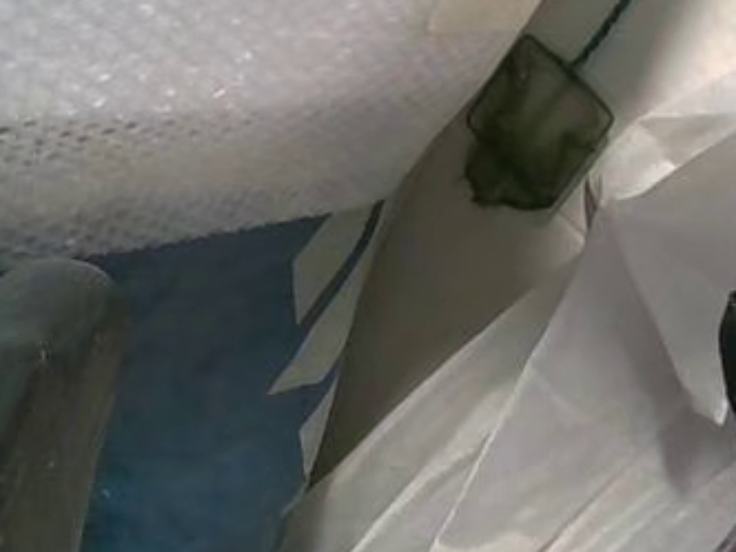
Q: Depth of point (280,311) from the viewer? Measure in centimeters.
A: 47.5
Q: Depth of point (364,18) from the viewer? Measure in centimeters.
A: 33.0
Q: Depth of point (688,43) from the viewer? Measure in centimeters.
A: 48.4
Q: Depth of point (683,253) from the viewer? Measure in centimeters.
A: 41.9
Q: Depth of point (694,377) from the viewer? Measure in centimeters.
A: 42.3
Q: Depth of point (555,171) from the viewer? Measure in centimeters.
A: 54.4
